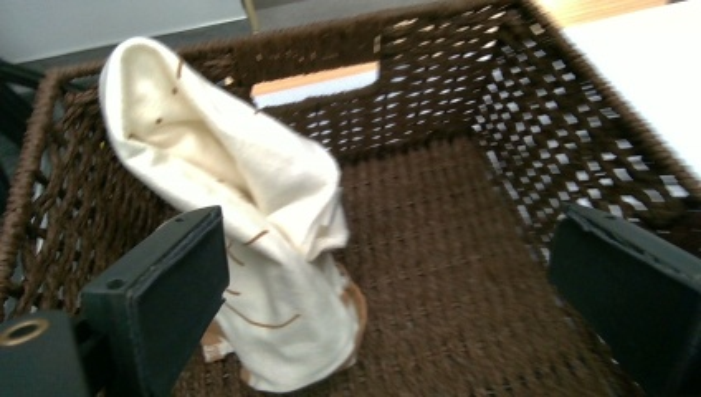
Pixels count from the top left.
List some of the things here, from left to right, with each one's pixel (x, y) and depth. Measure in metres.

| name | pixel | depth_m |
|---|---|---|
| white cloth | [291, 316] | 0.164 |
| brown wicker basket | [467, 148] | 0.291 |
| white cloth | [652, 57] | 0.351 |

